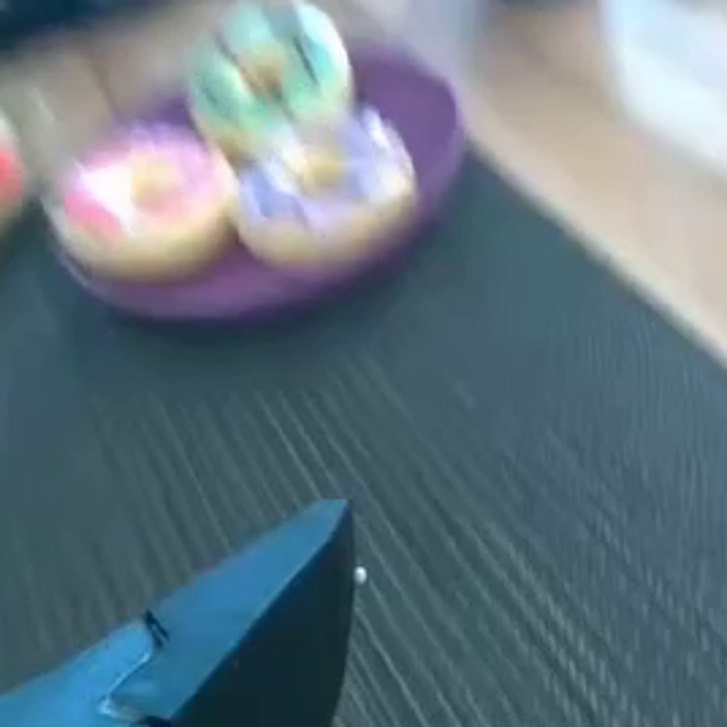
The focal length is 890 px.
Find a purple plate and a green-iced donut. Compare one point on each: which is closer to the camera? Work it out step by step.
Purple plate: pixel (242, 291), depth ≈ 37.3 cm
Green-iced donut: pixel (272, 80), depth ≈ 43.8 cm
Compare the depths: 37.3 < 43.8
Closer: purple plate
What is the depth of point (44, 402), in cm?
36.8
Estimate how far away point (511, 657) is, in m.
0.264
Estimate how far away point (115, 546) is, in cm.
31.4
